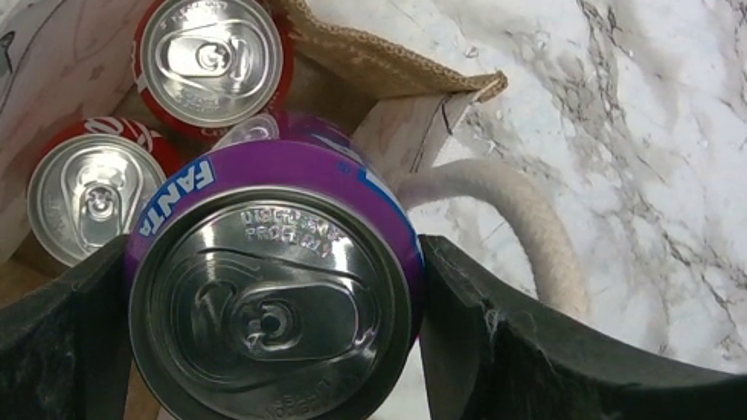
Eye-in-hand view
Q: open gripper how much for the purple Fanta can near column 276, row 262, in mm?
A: ~61 mm
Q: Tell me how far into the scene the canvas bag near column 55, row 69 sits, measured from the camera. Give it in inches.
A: ~9.1 in
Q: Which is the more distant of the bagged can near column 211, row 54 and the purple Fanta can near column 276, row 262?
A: The bagged can
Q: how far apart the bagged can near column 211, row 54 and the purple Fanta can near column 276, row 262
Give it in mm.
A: ~134 mm
